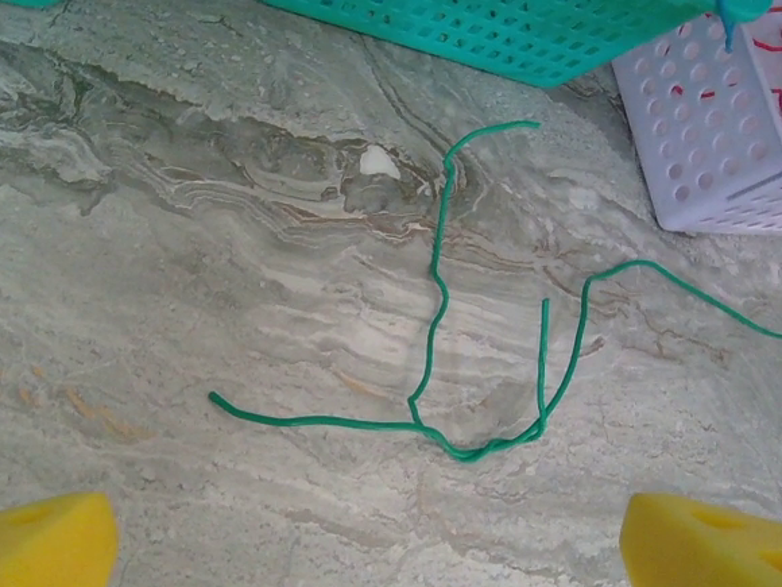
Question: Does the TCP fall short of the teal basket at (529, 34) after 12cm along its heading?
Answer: yes

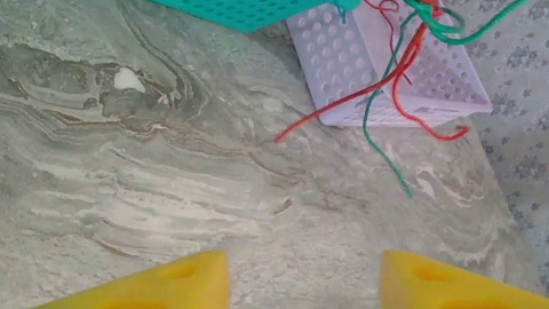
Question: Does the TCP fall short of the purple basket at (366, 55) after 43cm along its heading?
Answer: no

